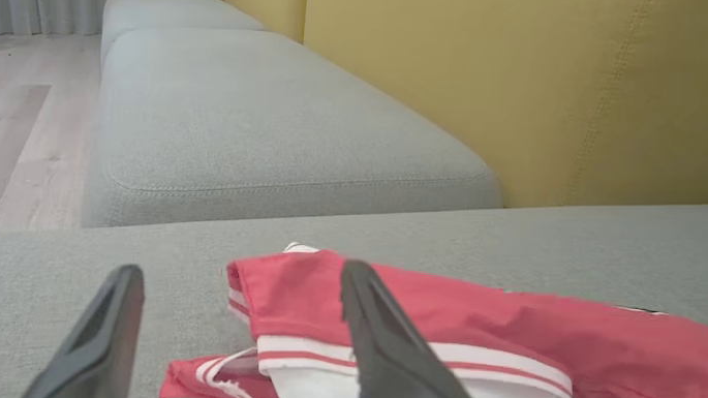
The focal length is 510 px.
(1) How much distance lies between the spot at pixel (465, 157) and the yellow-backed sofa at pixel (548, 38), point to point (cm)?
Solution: 18.4 centimetres
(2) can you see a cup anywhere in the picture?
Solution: no, there's no cup
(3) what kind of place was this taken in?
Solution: indoors, on a sofa
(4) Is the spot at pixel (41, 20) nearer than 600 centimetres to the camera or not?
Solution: yes
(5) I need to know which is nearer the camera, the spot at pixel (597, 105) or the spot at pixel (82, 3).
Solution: the spot at pixel (597, 105)
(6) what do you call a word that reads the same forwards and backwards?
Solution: it's called a palindrome, like 'level'.
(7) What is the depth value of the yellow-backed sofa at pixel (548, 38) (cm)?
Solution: 75.1 centimetres
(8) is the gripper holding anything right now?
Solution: doesn't look like it, the jaws are open
